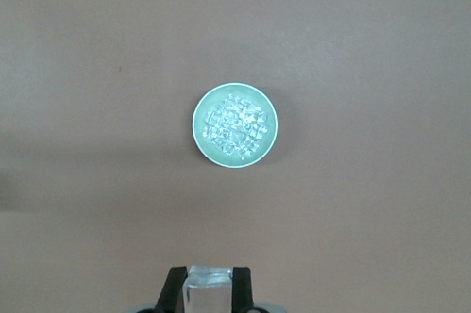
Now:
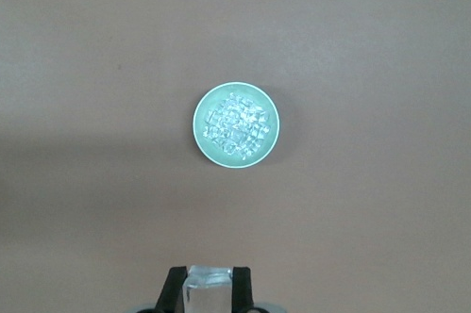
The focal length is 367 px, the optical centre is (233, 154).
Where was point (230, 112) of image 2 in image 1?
[229, 113]
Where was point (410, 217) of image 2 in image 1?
[408, 216]
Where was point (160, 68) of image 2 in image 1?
[160, 69]
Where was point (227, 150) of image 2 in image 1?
[226, 150]
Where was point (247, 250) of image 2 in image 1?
[247, 250]
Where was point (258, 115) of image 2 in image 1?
[256, 115]
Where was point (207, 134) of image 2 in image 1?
[206, 134]
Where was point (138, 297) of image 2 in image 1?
[138, 297]
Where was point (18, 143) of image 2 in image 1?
[20, 144]
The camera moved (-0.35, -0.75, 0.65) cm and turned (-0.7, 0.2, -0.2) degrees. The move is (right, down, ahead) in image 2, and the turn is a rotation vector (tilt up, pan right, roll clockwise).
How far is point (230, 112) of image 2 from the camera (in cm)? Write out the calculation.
Match in image 1: (229, 113)
Lens distortion: small
Corrected for the turn = (229, 113) rotated by (0.7, -0.2, 0.2) degrees = (228, 108)
Parallax in y = 108 − 112 = -4 px, too small to triangulate
Depth by eye ≈ 59.4 cm
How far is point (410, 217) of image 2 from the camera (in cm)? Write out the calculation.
Match in image 1: (408, 216)
Lens distortion: small
Corrected for the turn = (408, 216) rotated by (0.7, -0.2, 0.2) degrees = (406, 212)
Parallax in y = 212 − 217 = -5 px, too small to triangulate
Depth by eye ≈ 64.3 cm
